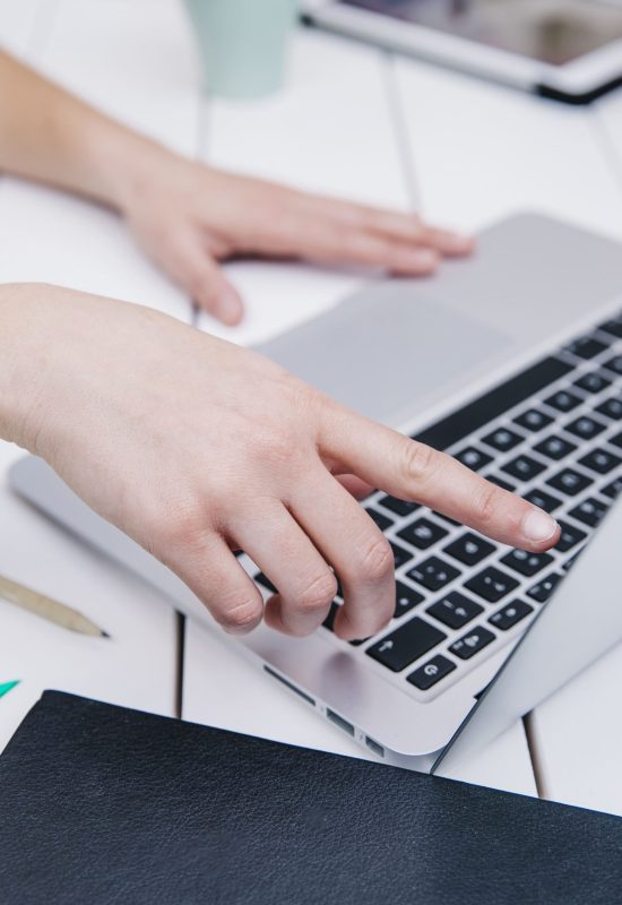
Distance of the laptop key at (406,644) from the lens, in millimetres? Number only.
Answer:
576
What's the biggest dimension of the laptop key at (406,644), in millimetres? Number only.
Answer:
24
